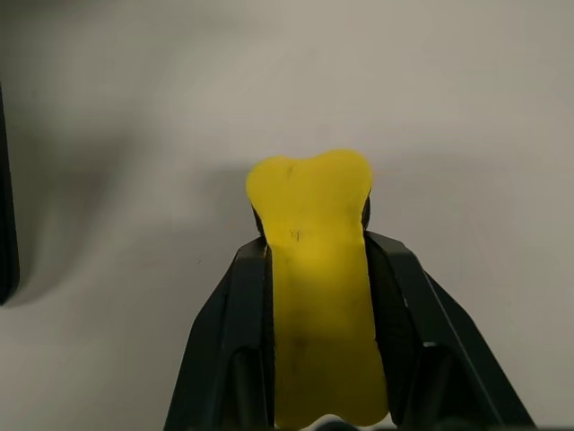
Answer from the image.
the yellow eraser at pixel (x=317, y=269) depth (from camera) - 8.6 cm.
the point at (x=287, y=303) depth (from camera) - 8.3 cm.
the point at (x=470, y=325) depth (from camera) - 6.5 cm.
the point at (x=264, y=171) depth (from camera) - 9.8 cm.
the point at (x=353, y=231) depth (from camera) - 8.9 cm.
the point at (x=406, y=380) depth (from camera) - 6.5 cm.
